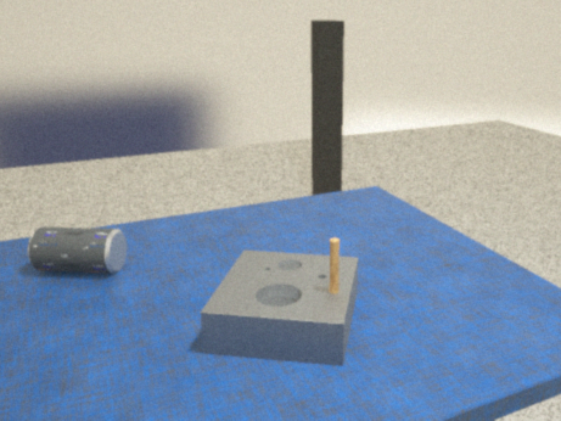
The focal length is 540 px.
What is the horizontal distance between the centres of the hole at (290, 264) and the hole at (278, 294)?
8cm
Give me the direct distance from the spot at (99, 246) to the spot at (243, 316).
30cm
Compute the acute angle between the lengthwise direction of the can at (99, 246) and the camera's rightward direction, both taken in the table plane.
9 degrees
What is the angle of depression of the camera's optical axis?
20 degrees
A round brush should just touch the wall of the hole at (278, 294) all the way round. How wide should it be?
5cm
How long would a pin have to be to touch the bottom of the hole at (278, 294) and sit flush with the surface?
2cm
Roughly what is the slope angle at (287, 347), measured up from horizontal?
90 degrees
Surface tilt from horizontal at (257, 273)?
0 degrees
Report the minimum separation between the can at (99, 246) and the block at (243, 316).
20cm
